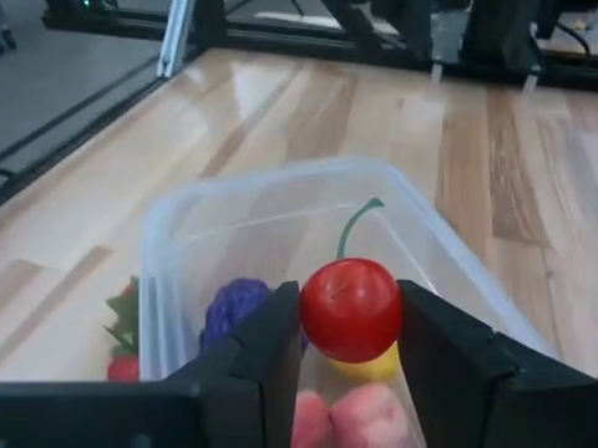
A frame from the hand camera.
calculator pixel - Not in the image.
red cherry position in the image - [351, 306]
